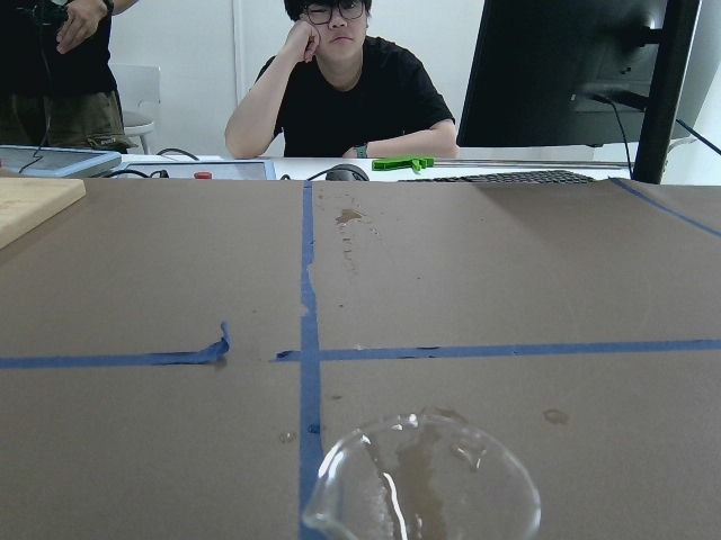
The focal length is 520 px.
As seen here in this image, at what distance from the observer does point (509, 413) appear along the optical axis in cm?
24.3

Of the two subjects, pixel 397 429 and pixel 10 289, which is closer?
pixel 397 429

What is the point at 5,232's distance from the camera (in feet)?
1.319

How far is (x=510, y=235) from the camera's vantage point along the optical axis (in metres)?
0.485

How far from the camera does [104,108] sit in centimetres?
152.2

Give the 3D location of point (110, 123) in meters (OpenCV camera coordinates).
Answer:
(-0.750, -0.434, 1.555)

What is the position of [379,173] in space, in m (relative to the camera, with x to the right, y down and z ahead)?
(0.039, -0.214, 1.177)

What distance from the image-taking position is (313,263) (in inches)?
15.86

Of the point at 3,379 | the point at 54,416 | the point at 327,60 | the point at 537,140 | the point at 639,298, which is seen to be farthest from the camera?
the point at 327,60

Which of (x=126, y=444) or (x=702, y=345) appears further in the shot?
(x=702, y=345)

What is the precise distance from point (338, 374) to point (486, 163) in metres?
1.115

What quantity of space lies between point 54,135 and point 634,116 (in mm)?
1461

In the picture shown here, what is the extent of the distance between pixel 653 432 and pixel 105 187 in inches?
22.17

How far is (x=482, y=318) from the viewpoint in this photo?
329 mm

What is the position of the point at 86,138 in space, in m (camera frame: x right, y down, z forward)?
(-0.796, -0.374, 1.502)

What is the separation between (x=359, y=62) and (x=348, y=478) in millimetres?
1238

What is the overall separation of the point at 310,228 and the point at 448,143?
903mm

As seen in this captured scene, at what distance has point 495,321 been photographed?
1.077ft

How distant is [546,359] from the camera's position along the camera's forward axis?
288 millimetres

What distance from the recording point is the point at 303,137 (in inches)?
54.06

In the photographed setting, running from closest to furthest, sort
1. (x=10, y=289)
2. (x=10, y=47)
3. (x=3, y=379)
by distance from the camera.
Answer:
1. (x=3, y=379)
2. (x=10, y=289)
3. (x=10, y=47)

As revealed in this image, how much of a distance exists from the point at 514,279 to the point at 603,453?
7.23 inches
